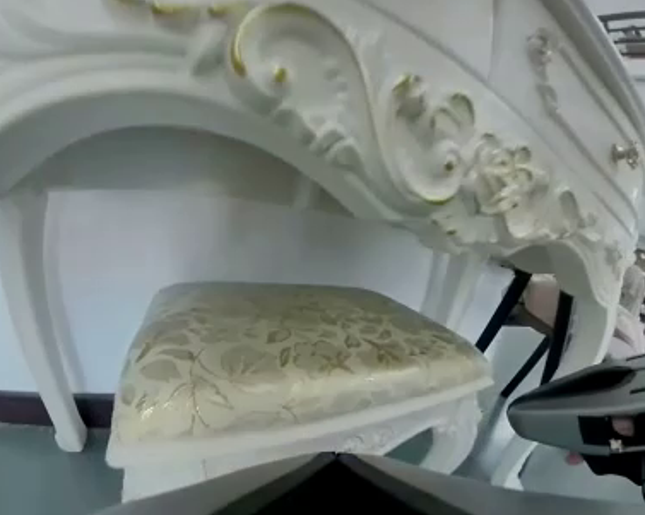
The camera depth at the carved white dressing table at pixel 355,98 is 91 mm.
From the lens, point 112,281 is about 446 mm away.
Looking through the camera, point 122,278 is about 452 mm away.
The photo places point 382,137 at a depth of 98 mm.
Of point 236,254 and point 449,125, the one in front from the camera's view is point 449,125.
